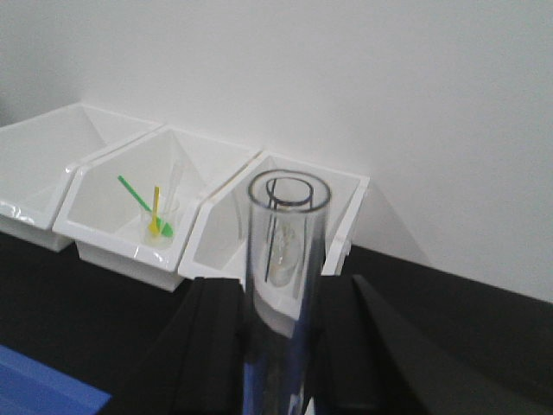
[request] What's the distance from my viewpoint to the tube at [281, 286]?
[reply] 9.3 centimetres
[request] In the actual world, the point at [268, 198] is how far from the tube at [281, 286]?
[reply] 2.0 centimetres
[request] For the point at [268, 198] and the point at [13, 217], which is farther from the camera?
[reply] the point at [13, 217]
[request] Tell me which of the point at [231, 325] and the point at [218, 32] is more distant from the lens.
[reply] the point at [218, 32]
